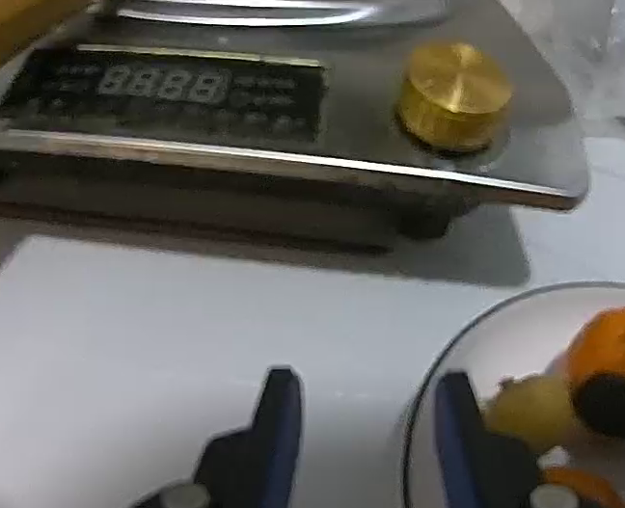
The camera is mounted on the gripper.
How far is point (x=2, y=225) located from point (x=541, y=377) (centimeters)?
About 24 centimeters.

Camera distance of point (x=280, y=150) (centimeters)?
About 20 centimeters.

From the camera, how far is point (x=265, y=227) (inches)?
About 10 inches.

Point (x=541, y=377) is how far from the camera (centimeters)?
About 17 centimeters.

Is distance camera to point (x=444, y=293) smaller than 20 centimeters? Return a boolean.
False

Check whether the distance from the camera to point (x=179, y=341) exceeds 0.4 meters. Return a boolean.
False

